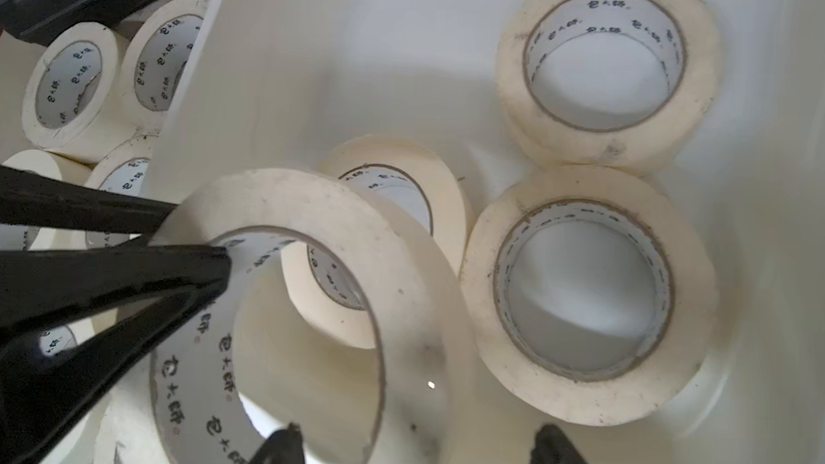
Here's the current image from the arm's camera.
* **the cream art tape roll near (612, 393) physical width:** 4.4 inches.
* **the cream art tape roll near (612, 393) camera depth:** 7.9 inches.
